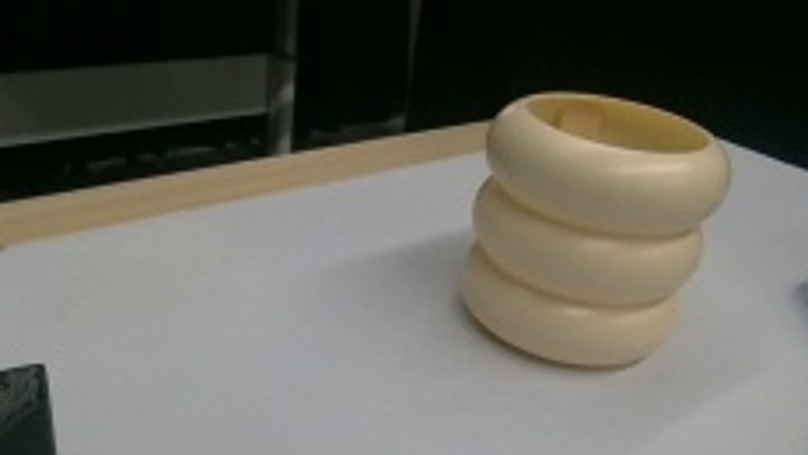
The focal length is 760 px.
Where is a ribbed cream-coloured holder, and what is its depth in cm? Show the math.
Pixel: (603, 187)
Edge pixels: (479, 202), (696, 256)
Size in the image = √((696 − 479)² + (256 − 202)²) = 224 px
Physical size ≈ 9.4 cm
Depth = focal length × physical size ÷ size in the image = 760 × 9.4 ÷ 224 = 31.9 cm
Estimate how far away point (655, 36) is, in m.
1.138
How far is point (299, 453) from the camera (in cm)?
27.7
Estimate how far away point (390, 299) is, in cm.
37.5
